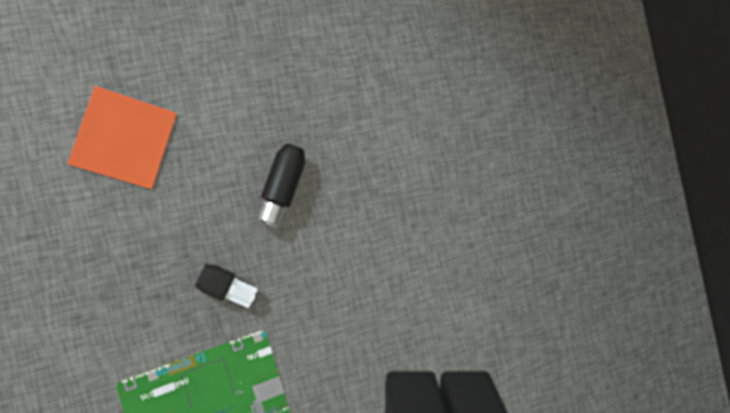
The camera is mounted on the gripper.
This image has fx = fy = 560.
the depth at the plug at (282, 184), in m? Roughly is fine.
Roughly 0.31 m from the viewpoint.
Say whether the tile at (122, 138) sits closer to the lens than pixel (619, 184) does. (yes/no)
Yes
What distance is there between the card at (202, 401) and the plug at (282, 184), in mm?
I'd say 131 mm.
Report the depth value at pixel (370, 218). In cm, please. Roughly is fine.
Approximately 35 cm.
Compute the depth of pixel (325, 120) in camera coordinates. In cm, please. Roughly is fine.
About 34 cm from the camera.
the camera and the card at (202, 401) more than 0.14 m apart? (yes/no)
Yes
